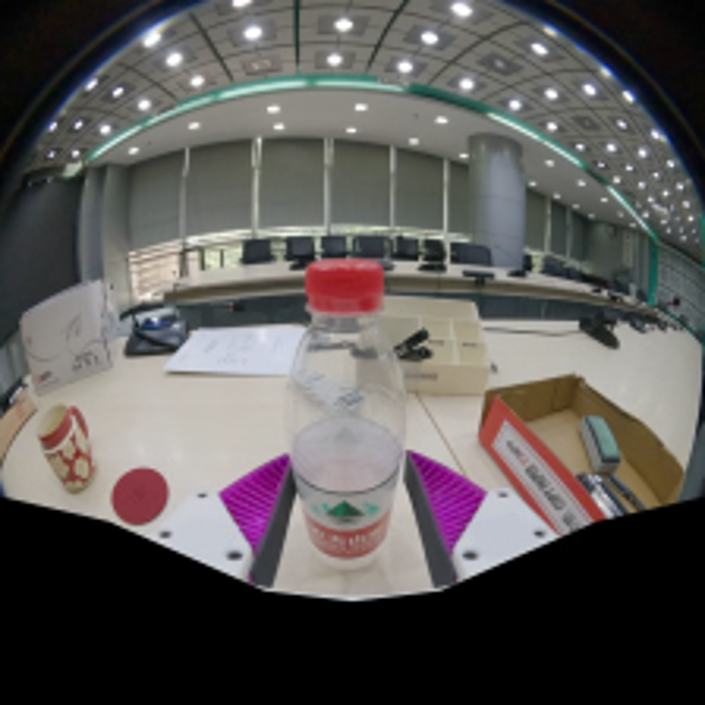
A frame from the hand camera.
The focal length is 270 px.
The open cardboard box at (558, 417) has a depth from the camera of 14 inches.
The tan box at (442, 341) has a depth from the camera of 18 inches.
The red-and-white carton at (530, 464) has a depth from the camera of 9 inches.
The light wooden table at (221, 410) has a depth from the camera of 15 inches.
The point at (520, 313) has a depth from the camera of 77 inches.
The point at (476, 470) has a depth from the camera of 11 inches.
